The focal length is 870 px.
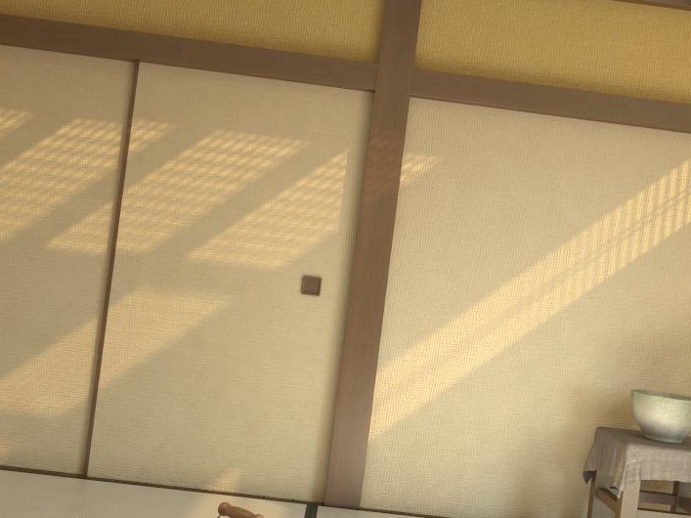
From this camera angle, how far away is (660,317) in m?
4.66

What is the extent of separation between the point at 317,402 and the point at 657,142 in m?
2.33

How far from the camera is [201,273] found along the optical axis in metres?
4.69

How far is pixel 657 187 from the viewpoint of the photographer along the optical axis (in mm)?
4679

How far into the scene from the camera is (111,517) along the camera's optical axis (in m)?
3.92

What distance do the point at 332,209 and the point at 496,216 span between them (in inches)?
34.9

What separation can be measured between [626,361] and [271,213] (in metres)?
2.09

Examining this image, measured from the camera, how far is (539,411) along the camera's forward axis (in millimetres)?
4646

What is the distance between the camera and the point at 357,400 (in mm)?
4580

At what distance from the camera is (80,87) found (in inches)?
187

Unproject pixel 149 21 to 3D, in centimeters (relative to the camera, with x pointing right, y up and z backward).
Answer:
(-105, 127, -473)

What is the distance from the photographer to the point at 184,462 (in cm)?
466

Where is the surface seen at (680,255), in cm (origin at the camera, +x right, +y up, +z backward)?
(183, 2, -467)

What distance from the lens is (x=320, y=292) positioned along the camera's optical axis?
184 inches

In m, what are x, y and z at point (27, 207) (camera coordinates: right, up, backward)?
(-1.70, 0.27, -4.73)

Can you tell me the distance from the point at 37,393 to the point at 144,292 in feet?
2.57

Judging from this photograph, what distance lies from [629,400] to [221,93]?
2.77 m

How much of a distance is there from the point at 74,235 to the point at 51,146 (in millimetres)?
493
